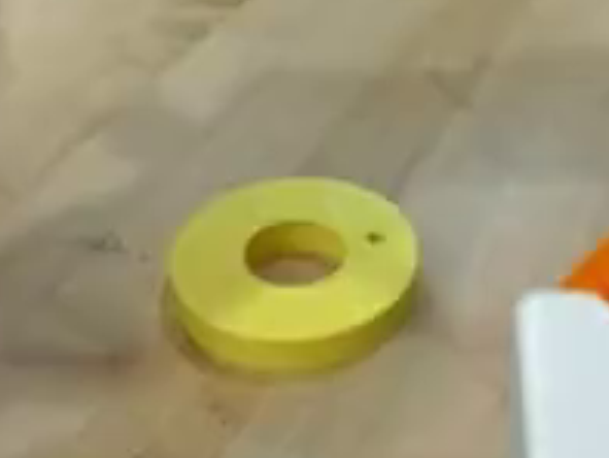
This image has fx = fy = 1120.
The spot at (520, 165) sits 47.0cm from the camera.
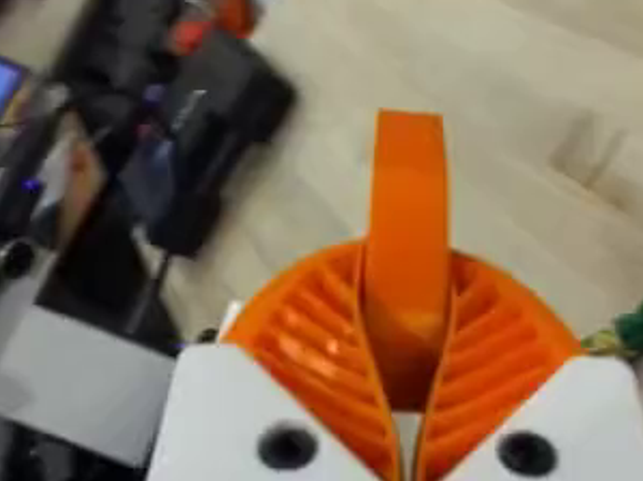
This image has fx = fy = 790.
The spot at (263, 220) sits 80.3cm from the camera.
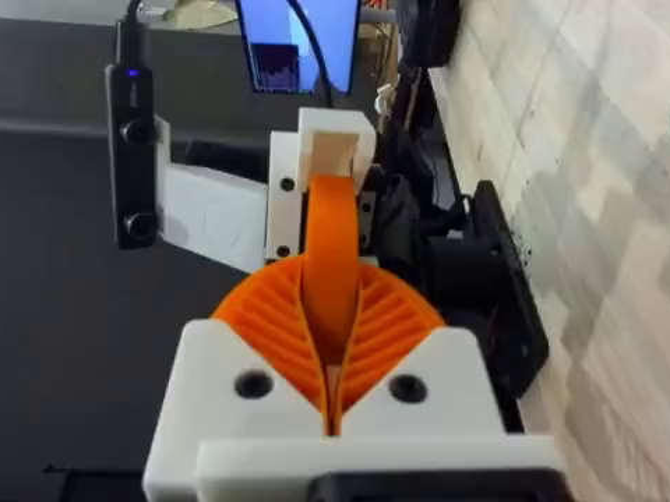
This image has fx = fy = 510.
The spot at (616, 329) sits 28.8cm from the camera.
